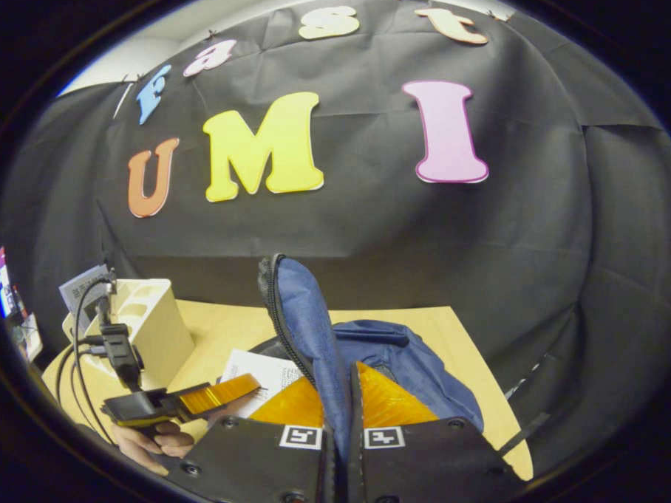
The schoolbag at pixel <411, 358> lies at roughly 0.36 metres from the camera.
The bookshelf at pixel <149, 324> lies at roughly 0.32 metres from the camera.
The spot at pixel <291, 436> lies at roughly 0.06 metres from the camera.
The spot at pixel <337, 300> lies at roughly 0.62 metres from the camera.
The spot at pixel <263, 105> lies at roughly 0.52 metres from the camera.
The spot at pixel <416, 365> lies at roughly 0.34 metres from the camera.
